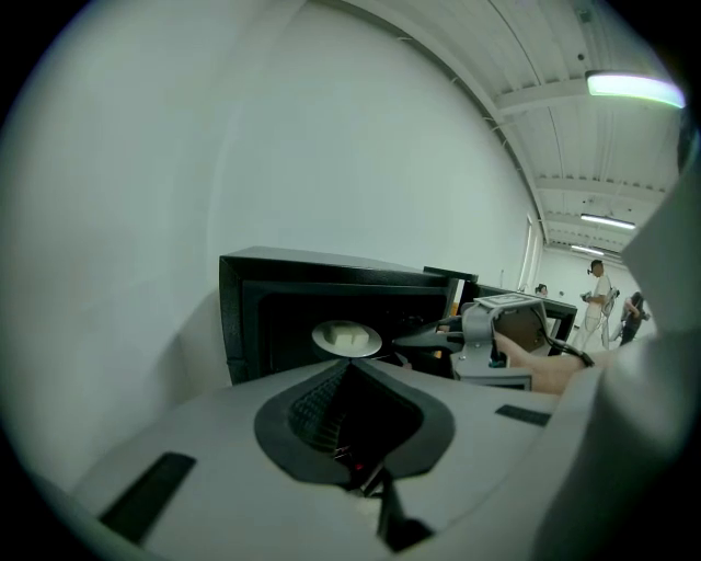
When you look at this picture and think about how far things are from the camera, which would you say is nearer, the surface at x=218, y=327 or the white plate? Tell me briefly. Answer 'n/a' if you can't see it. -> The white plate.
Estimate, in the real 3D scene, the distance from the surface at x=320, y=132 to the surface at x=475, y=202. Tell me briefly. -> Straight line: 1211 mm.
